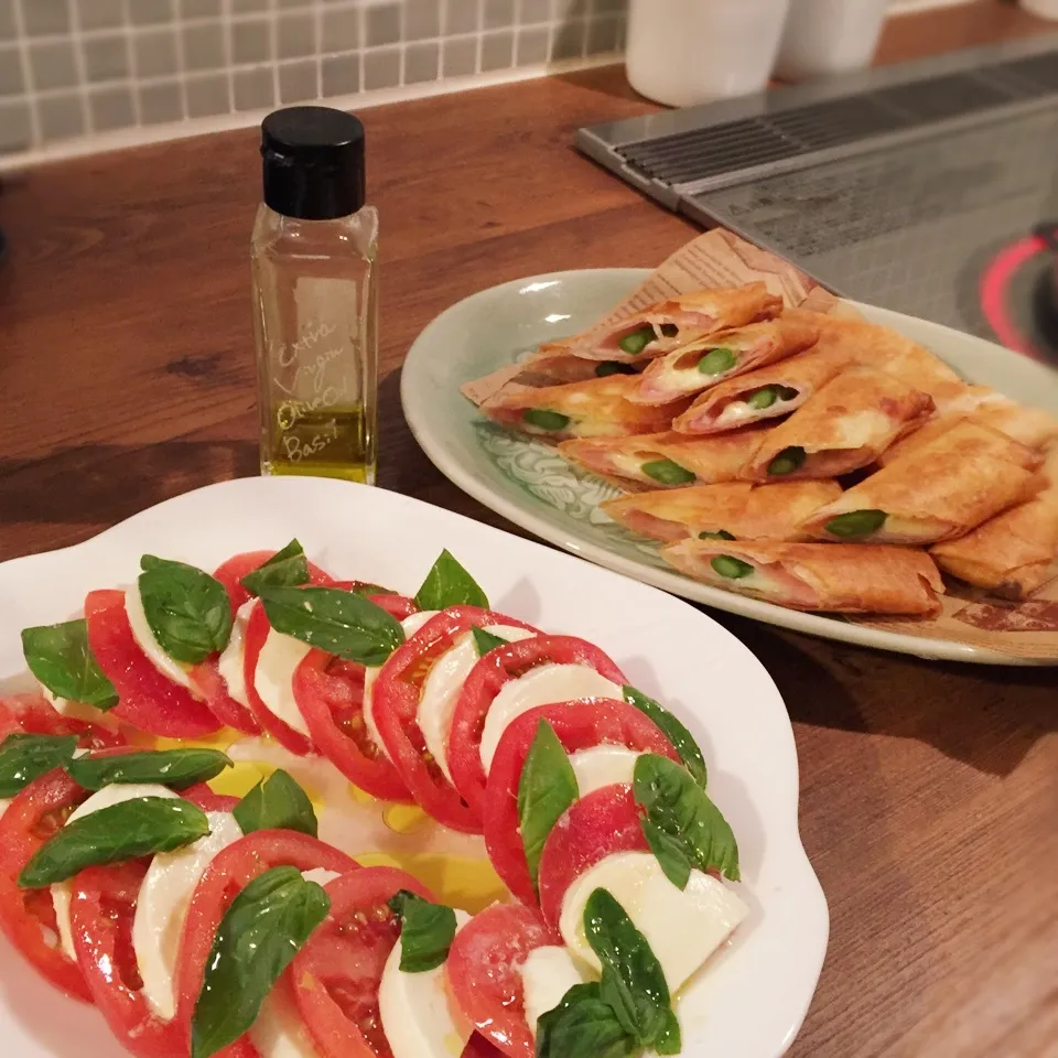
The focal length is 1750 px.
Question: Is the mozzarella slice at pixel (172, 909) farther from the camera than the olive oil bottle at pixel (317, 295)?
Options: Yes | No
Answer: No

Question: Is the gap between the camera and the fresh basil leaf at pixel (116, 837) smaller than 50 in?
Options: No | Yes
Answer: Yes

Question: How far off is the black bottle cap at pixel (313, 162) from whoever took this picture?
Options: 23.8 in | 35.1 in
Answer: 23.8 in

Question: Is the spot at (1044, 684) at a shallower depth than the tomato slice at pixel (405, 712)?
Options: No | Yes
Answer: No

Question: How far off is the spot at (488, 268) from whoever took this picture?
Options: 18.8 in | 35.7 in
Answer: 35.7 in

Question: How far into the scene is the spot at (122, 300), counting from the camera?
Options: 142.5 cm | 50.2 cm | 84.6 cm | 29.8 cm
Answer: 84.6 cm

